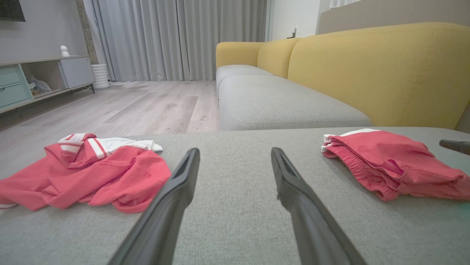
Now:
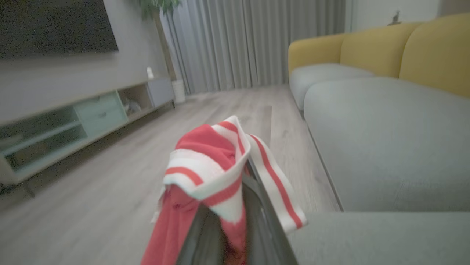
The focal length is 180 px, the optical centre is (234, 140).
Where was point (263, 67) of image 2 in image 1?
[195, 63]
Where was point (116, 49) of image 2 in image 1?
[21, 19]
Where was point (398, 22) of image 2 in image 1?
[294, 37]
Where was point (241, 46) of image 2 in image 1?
[173, 39]
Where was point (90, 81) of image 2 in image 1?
out of view
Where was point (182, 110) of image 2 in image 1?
[103, 95]
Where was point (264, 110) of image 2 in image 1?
[190, 99]
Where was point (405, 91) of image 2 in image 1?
[279, 83]
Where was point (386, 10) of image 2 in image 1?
[289, 28]
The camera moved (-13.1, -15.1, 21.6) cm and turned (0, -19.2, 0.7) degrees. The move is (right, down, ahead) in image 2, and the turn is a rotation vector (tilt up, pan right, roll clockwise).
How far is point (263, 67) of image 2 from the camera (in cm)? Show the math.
Match in image 1: (195, 63)
Lens distortion: small
With the camera's turn undone = (195, 63) rotated by (0, 19.2, -0.7) degrees = (255, 64)
Shift in x = 255 − 263 = -8 px, too small to triangulate
Estimated depth ≈ 328.1 cm
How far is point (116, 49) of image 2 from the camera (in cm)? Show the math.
Match in image 1: (21, 19)
Lens distortion: too large to triangulate
Estimated depth ≈ 204.7 cm
